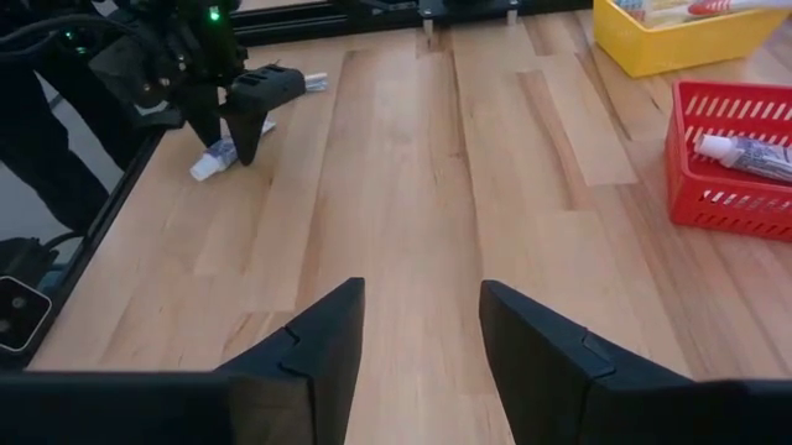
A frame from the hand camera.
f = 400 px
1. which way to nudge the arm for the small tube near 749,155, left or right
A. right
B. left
A.
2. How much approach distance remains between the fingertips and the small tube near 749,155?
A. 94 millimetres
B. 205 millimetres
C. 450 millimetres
B.
